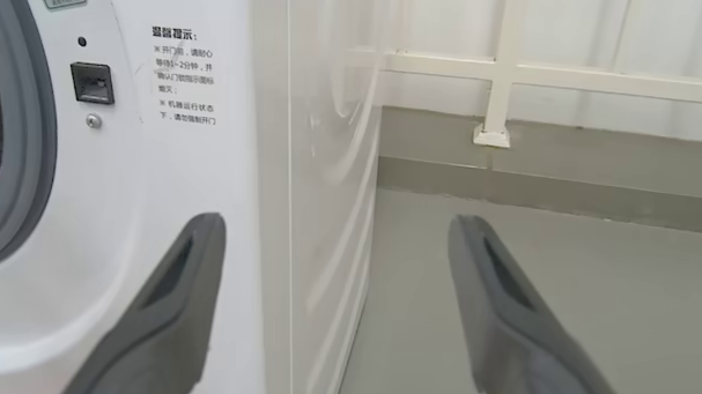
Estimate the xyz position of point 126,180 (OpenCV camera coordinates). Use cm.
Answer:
(-12.4, -0.9, 30.5)

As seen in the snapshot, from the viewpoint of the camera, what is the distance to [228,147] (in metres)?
0.26

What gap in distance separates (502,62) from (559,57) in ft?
0.44

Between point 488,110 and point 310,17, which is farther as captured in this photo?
point 488,110

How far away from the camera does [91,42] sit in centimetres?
26.8

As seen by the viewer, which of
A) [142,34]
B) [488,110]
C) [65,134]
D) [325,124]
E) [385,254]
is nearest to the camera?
[142,34]

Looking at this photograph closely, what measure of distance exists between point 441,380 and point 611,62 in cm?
68.9

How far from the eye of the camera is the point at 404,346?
731 millimetres

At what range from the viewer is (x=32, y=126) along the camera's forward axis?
0.30 metres

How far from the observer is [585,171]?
104.7 centimetres

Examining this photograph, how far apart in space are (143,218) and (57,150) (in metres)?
0.07

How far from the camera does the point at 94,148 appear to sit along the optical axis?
0.30 m

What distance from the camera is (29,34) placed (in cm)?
27.4

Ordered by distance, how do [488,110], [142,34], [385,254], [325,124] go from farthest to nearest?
[488,110], [385,254], [325,124], [142,34]

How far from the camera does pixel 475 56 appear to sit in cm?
105.1

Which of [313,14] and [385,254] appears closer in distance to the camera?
[313,14]

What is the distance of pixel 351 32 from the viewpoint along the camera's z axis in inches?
15.77

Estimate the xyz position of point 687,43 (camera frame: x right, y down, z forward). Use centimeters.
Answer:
(59.9, -27.5, 101.0)

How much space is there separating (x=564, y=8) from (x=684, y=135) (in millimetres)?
379

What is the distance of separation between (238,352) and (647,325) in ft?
2.17

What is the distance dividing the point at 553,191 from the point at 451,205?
18.7 cm

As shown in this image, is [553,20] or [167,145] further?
[553,20]

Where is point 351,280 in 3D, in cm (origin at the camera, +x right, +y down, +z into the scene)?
(-0.1, 8.3, 58.8)
